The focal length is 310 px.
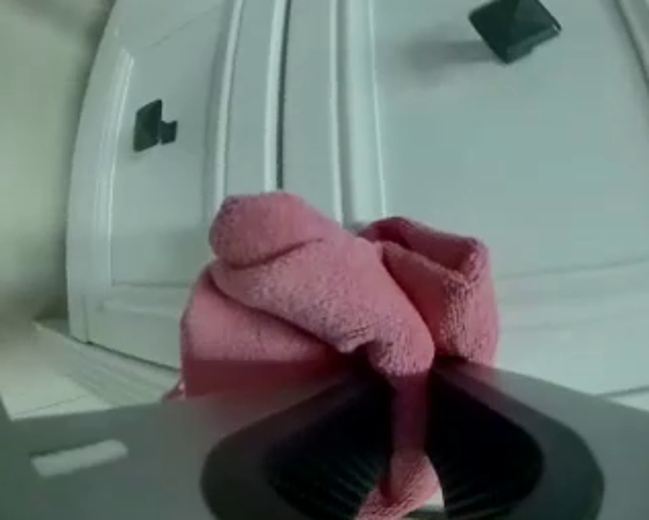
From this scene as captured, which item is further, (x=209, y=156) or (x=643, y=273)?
(x=209, y=156)

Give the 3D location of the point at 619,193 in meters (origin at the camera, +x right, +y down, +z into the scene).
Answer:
(0.104, -0.021, 0.077)

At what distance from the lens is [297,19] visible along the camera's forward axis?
5.63 inches

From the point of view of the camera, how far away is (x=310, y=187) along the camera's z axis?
138mm

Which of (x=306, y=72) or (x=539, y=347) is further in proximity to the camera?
(x=306, y=72)

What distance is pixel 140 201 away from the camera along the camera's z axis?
21.6 cm

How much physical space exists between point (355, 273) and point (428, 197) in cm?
4.4

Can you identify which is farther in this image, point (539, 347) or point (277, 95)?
point (277, 95)

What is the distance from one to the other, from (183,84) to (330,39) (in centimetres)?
11.8

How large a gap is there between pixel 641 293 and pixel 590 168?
0.167ft

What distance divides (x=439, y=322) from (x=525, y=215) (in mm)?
51

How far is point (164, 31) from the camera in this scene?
0.698 ft

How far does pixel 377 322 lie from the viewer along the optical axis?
98 millimetres

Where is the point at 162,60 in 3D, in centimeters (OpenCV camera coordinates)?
(-13.5, -14.7, 20.9)

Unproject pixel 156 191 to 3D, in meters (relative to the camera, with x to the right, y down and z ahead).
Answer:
(-0.115, -0.043, 0.205)

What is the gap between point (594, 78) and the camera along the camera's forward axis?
0.252ft

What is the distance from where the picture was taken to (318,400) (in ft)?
0.27

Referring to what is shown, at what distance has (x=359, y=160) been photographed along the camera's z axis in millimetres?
126

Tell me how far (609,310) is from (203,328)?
0.486ft

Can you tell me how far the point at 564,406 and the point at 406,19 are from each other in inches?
6.49

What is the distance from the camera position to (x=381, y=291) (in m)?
0.10
